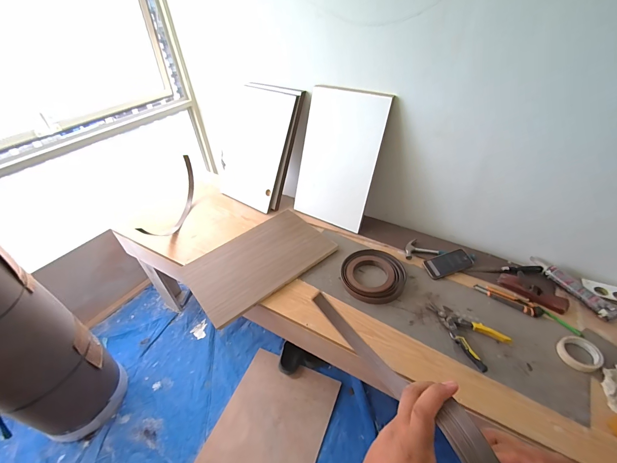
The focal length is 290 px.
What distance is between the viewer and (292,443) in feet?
4.03

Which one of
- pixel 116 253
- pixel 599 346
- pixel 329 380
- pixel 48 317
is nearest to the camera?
pixel 599 346

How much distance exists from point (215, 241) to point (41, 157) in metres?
1.05

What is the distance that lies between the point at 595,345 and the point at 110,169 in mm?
2311

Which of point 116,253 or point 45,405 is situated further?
point 116,253

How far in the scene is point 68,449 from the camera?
1.27 m

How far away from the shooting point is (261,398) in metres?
1.34

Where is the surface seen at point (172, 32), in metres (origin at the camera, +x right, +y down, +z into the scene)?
(-0.762, -1.112, 1.626)

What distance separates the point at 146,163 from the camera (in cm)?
187.9

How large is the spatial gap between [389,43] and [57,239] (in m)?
1.84

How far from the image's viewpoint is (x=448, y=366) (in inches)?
32.08

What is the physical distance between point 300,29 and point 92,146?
131.7 centimetres

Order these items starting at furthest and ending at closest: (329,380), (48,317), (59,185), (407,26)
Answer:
(59,185) → (329,380) → (48,317) → (407,26)

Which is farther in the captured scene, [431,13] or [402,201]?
[402,201]

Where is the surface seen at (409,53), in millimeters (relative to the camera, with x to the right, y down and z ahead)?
(352, -619, 1011)

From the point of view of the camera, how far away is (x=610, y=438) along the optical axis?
66.9 centimetres

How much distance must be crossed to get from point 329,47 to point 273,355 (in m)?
1.45

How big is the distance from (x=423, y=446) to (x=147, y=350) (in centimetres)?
170.6

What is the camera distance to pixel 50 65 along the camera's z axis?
1.39m

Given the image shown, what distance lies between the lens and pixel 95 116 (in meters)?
1.59

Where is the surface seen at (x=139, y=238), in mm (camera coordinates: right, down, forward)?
(-784, 33, 1347)

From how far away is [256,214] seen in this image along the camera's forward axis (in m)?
1.41

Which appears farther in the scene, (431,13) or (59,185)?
(59,185)
